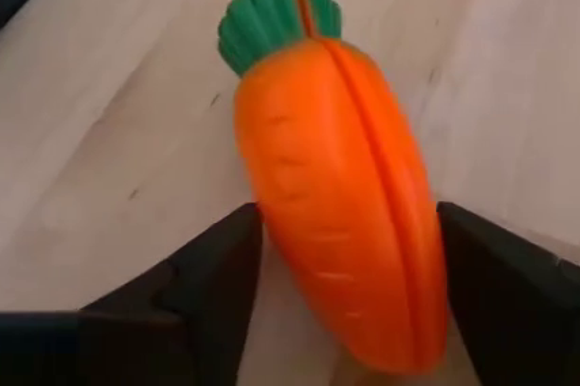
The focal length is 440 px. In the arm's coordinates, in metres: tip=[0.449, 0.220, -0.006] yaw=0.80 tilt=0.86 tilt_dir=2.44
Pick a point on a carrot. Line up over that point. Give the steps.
Carrot: at (337, 190)
Going straight down, the gripper lands at: (356, 220)
Error right in the image ≈ -0.004 m
Error up in the image ≈ -0.003 m
Image right, in the arm's axes = (cos(yaw), sin(yaw)) = (cos(0.80), sin(0.80)) = (0.697, 0.717)
Image up, in the arm's axes = (-sin(yaw), cos(yaw)) = (-0.717, 0.697)
Move = error right * image right + error up * image up = -0.004 * (0.697, 0.717) + (-0.003) * (-0.717, 0.697) = (-0.001, -0.005) m
New position = tip + move = (0.449, 0.220) + (-0.001, -0.005) = (0.448, 0.215) m
Distance to move = sqrt((-0.001)^2 + (-0.005)^2) = 0.005 m
Already lined up (within 0.02 m)? 0.005 < 0.02, so yes
